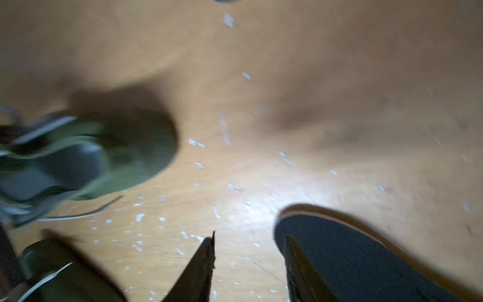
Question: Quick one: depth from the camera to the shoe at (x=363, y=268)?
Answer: About 13.9 cm from the camera.

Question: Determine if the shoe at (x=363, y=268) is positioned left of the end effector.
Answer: no

